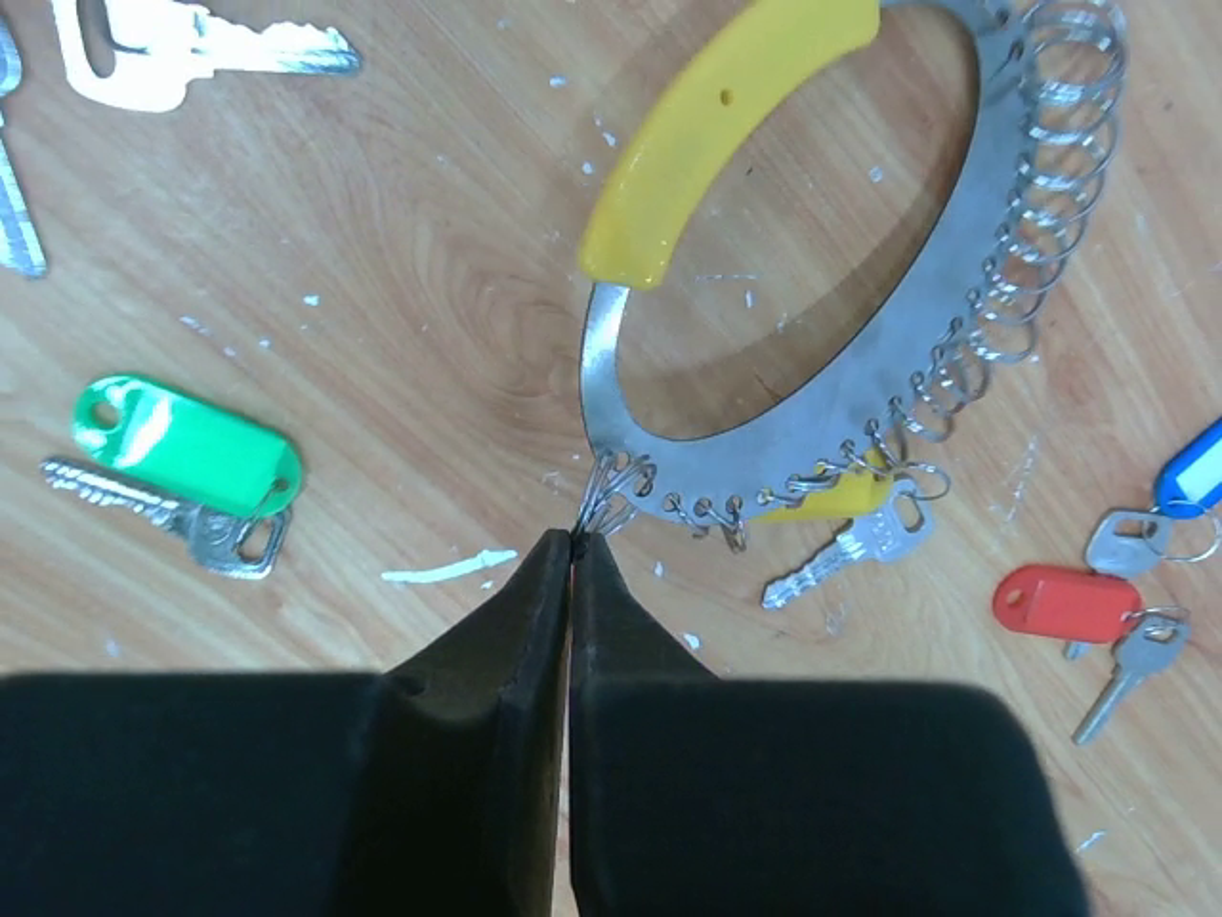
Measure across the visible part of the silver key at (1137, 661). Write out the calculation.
Actual size ≈ 4.5 cm
Opposite edges: (1083, 720), (1177, 619)
Apparent size = sqrt((1177 - 1083)^2 + (720 - 619)^2) = 138 px
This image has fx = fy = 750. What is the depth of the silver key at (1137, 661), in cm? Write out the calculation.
Depth = focal length * actual size / apparent size = 750 * 4.5 / 138 = 24.5 cm
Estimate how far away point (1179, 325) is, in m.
0.200
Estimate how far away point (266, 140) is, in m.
0.149
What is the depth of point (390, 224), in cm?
15.9
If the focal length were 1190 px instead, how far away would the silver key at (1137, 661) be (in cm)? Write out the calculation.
Depth = focal length * actual size / apparent size = 1190 * 4.5 / 138 = 38.8 cm
